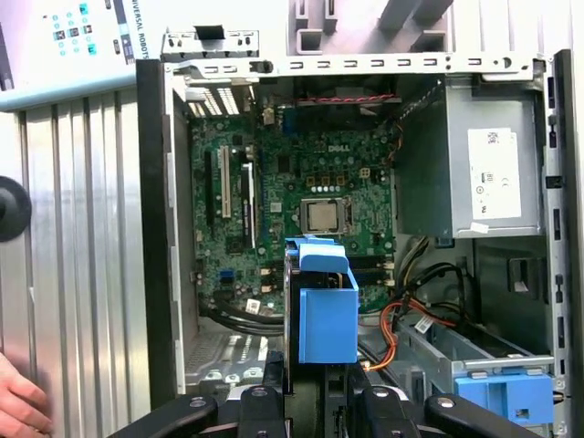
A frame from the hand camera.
Range to the spot at pixel (213, 386) (centimeters)?
30.2
Estimate depth: the spot at pixel (374, 285). Give it in centimeters.
44.6
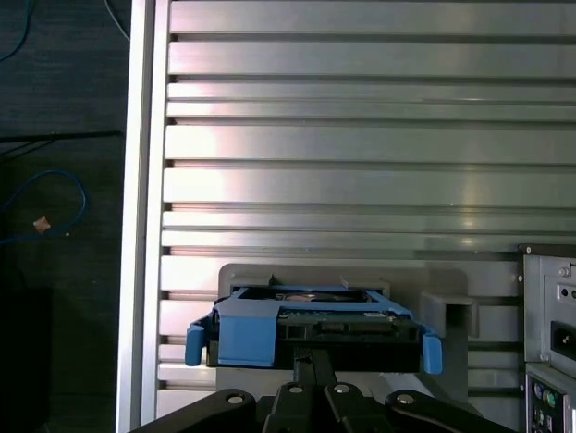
Range to the spot at pixel (269, 49) (centimeters)?
33.6
Estimate depth: the spot at pixel (431, 317). Give it in centimeters.
29.2
